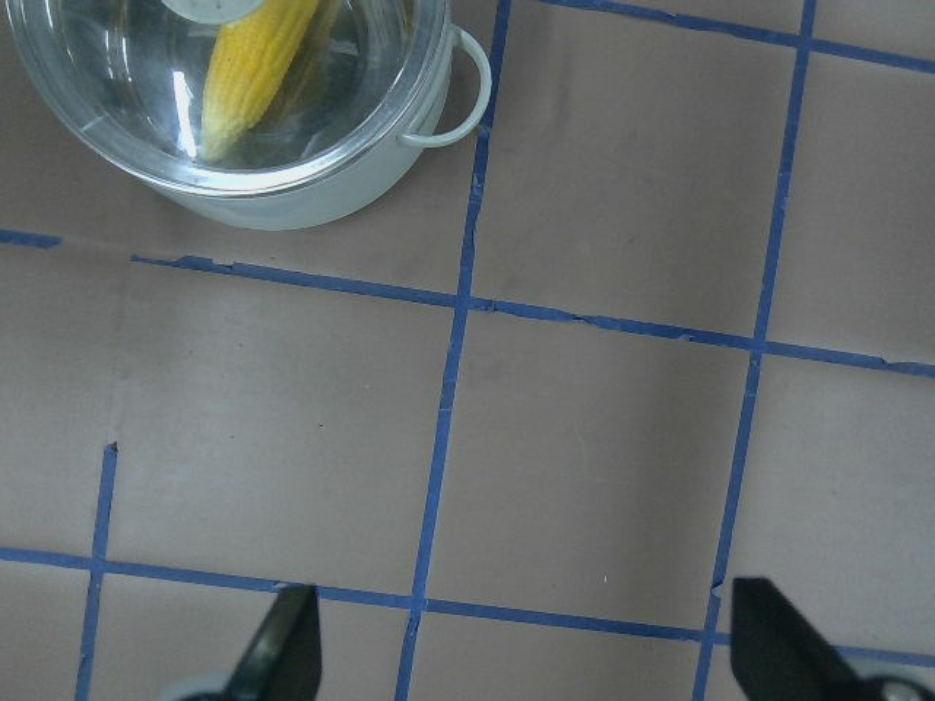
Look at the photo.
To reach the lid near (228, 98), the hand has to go left.
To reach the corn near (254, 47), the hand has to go left.
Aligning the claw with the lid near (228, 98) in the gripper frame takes 0.162 m to the left and 0.184 m up.
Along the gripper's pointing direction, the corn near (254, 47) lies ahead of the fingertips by 0.275 m.
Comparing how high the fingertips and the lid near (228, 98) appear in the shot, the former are lower.
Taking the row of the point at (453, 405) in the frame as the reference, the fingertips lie below it.
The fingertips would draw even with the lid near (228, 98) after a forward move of 0.280 m.
